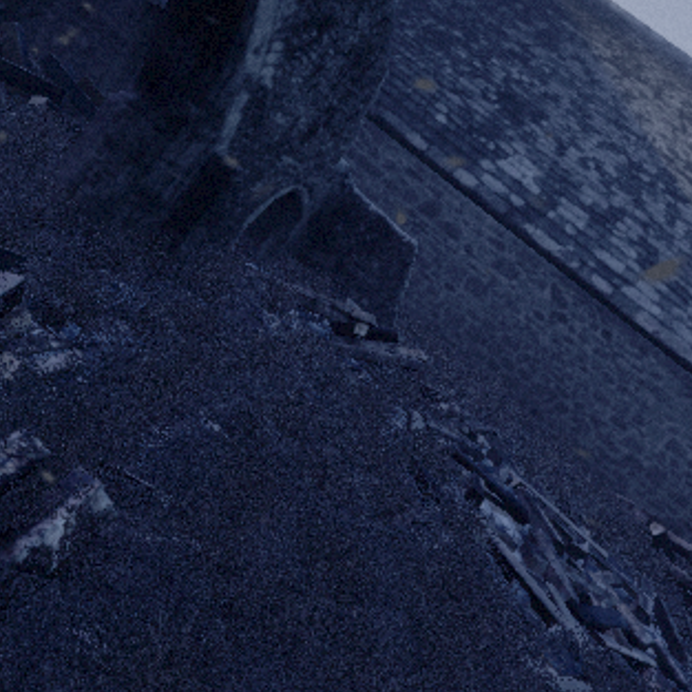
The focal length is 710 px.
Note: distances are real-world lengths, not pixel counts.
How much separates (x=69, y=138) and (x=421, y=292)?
6.79 metres

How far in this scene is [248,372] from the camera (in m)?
6.36

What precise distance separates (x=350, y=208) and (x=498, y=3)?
335 inches

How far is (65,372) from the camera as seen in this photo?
5.01 meters

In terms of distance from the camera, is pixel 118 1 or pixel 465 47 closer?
pixel 118 1

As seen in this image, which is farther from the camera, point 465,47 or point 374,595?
point 465,47

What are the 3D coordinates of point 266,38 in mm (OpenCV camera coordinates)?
(-729, -2848, 6213)

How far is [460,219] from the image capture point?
12.7 m

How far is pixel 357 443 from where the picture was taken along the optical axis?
6.50 metres

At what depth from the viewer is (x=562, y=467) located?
11690mm

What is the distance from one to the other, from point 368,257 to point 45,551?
25.9ft

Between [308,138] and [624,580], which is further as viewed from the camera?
[624,580]

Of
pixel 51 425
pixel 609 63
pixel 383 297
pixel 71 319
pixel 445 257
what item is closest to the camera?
pixel 51 425

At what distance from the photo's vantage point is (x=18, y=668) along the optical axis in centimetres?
291

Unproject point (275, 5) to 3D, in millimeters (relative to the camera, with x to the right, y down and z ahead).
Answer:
(-625, -3031, 5925)

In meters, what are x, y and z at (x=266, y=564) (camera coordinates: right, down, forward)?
(-0.44, 1.21, 4.35)

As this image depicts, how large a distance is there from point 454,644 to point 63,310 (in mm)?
3547

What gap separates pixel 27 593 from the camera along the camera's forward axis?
3146 millimetres

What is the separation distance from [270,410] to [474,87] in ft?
33.4

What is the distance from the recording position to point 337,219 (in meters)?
10.7

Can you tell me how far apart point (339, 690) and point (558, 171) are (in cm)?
1144

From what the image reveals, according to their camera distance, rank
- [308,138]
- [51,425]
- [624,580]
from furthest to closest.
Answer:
[624,580] → [308,138] → [51,425]

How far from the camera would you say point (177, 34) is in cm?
615
